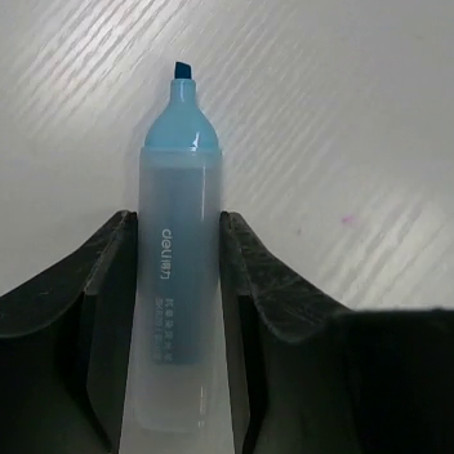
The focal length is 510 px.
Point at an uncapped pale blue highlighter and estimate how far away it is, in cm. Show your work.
Position in the image: (179, 174)
Edge pixels: (168, 431), (186, 63)
Size in the image = √((186 − 168)² + (431 − 63)²) = 368 px
Physical size ≈ 10.6 cm
Depth = focal length × physical size / size in the image = 510 × 10.6 / 368 = 14.7 cm
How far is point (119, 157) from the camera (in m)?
0.154
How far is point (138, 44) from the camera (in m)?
0.156
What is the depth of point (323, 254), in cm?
15.7
